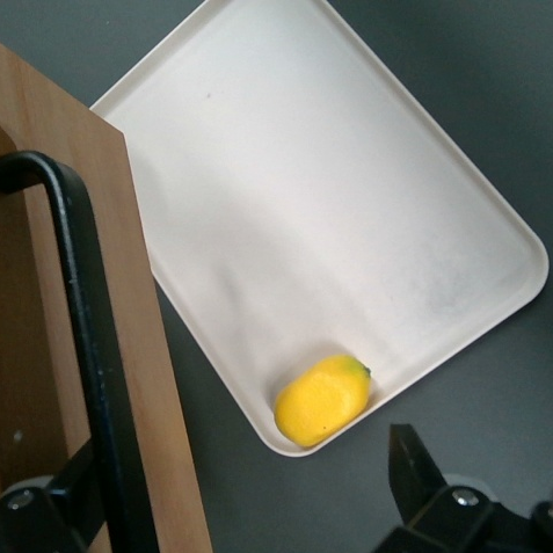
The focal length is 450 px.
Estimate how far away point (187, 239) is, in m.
0.414
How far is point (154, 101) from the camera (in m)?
0.431
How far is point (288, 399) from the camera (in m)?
0.343
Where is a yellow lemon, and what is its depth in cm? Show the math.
Location: (328, 394)
Edges: (280, 431), (366, 367)
Apparent size = √((366 - 280)² + (431 - 367)²) = 107 px
True size ≈ 8.2 cm
Depth = focal length × true size / apparent size = 450 × 8.2 / 107 = 34.5 cm
